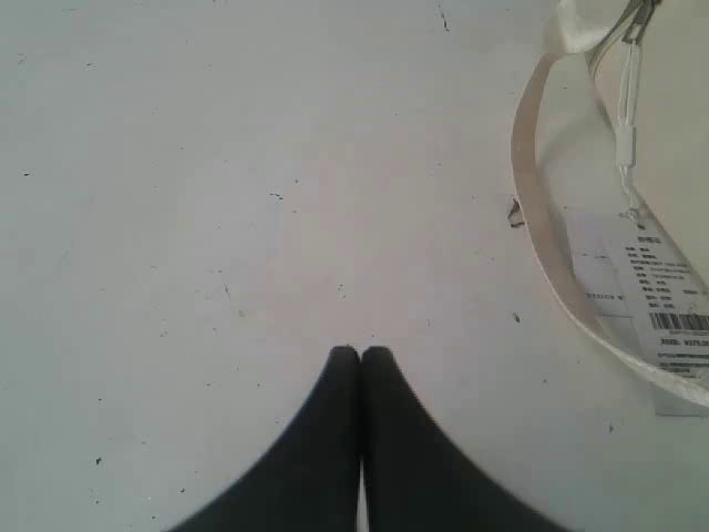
Would you say the surface at column 534, row 93 sits under 0.68 meters away from the camera? (yes/no) yes
Would you say the surface at column 411, row 201 sits under 0.7 meters away from the camera? (yes/no) yes
Would you say the surface at column 211, row 23 sits under 0.23 meters away from the camera? (yes/no) no
Would you say the surface at column 394, row 34 sits under 0.2 meters away from the camera? (yes/no) no
